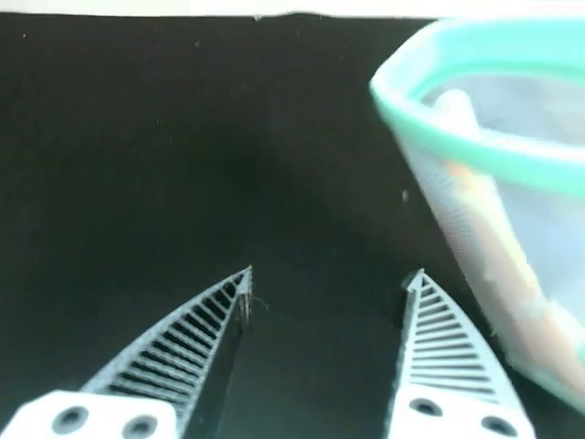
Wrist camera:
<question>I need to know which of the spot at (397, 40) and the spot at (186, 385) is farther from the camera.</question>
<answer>The spot at (397, 40)</answer>
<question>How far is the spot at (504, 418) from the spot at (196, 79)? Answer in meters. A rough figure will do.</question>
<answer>About 0.39 metres</answer>
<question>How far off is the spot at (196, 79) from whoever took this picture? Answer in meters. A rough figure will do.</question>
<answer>About 0.39 metres</answer>
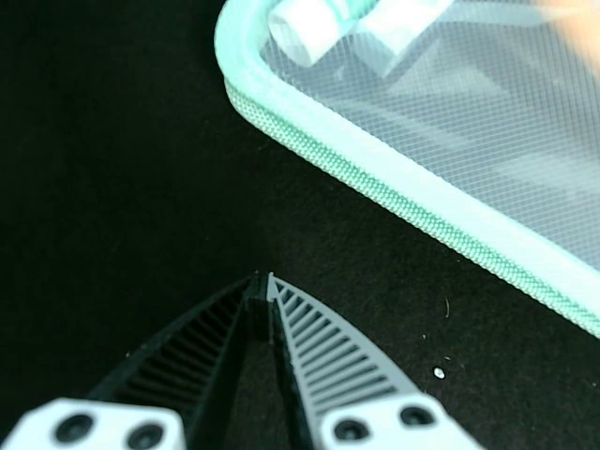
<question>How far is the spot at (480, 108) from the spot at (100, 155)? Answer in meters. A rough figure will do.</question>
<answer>About 0.15 metres</answer>
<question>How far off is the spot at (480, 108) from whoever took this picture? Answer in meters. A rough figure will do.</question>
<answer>About 0.17 metres</answer>
